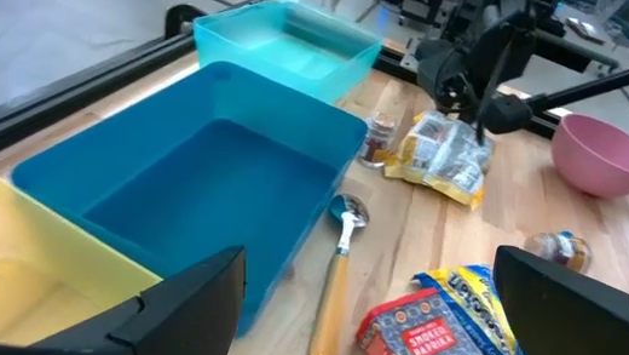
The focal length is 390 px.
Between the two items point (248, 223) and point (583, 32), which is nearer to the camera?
point (248, 223)

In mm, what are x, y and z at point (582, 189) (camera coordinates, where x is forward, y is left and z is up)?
(535, -385, -17)

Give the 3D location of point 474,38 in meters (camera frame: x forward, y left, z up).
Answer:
(0.438, -0.182, 0.157)

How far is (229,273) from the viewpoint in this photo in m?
0.092

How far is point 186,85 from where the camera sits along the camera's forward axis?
40.7 cm

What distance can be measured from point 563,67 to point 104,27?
2559mm

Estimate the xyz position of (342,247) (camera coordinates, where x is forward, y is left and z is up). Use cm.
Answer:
(35.2, -2.6, -6.4)

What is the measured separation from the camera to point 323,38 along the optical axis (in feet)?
2.301

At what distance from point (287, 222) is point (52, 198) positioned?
185mm

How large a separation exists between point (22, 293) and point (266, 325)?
0.542 feet

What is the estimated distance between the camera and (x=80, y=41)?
2331 millimetres

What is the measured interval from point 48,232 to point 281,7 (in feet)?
1.827

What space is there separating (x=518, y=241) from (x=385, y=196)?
16.2 cm

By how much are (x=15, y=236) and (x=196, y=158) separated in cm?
16.9

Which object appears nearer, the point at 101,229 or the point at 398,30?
the point at 101,229

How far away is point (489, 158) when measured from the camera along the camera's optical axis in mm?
453

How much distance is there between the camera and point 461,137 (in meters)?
0.466

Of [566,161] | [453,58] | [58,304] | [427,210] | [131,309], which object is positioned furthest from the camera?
[566,161]

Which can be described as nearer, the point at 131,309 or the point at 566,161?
the point at 131,309

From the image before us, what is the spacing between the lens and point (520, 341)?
9.0 centimetres

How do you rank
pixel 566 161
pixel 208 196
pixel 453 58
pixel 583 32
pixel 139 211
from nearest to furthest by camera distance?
pixel 139 211 < pixel 208 196 < pixel 453 58 < pixel 566 161 < pixel 583 32

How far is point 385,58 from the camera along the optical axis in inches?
27.46

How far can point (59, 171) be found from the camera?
29.7cm
